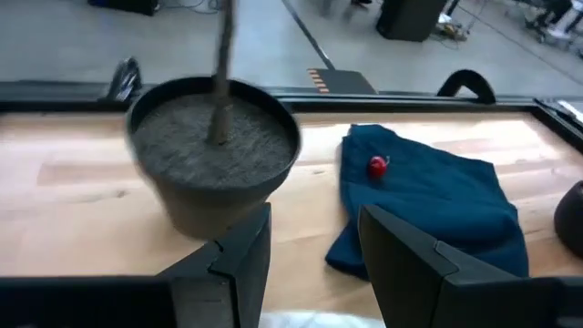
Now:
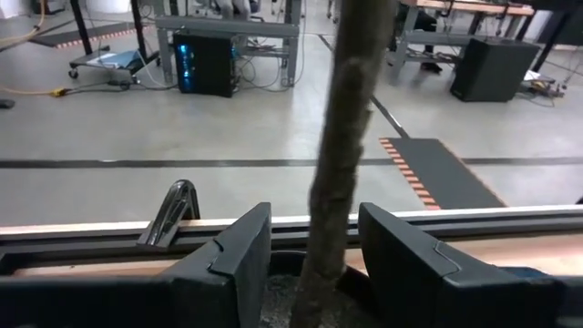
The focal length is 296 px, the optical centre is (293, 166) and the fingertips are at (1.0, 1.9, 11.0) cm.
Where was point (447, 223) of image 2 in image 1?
[336, 98]
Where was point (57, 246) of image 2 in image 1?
[26, 96]
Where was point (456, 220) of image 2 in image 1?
[341, 99]
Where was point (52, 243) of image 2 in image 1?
[20, 93]
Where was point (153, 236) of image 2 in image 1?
[111, 93]
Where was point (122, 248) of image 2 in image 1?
[85, 102]
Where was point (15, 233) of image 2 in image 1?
out of view
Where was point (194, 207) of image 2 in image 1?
[139, 80]
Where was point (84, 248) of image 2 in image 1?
[50, 100]
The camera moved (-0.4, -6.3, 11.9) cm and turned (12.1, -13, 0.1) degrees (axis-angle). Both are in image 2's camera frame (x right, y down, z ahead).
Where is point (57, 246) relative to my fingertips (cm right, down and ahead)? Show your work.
Match in image 1: (26, 96)
Lens distortion: small
With the camera's turn undone = (26, 96) rotated by (-12.1, 13, -0.1) degrees = (133, 166)
Shift in y = 166 - 246 = -80 px
Pixels from centre = 166 - 166 = 0 px
Depth = (focal length * move down - pixels from centre * move ahead) / shift = (296 * (-6.3) - 0 * 11.9) / (-80) = (-1864.8 - 0) / (-80) = -1864.8 / (-80) = 23.3 cm
Right of the camera ~ -18.8 cm
Down from the camera ~ 6.4 cm
From the fingertips = (right, down, depth) - fingertips = (-18.8, 6.4, 23.3) - (1.0, 1.9, 11.0) = (-19.8, 4.5, 12.3) cm
Between the fingers? no
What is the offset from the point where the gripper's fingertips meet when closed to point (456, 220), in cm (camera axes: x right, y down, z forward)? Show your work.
Match in image 1: (341, 99)
Lens distortion: small
With the camera's turn undone = (341, 99) rotated by (-12.1, 13, -0.1) degrees = (412, 161)
Shift in y = 161 - 220 = -59 px
Pixels from centre = 161 - 166 = -5 px
Depth = (focal length * move down - pixels from centre * move ahead) / shift = (296 * (-6.3) - (-5) * 11.9) / (-59) = (-1864.8 - (-59.5)) / (-59) = -1805.3 / (-59) = 30.6 cm
Right of the camera ~ 17.1 cm
Down from the camera ~ 5.7 cm
From the fingertips = (right, down, depth) - fingertips = (17.1, 5.7, 30.6) - (1.0, 1.9, 11.0) = (16.1, 3.8, 19.6) cm
Between the fingers? no
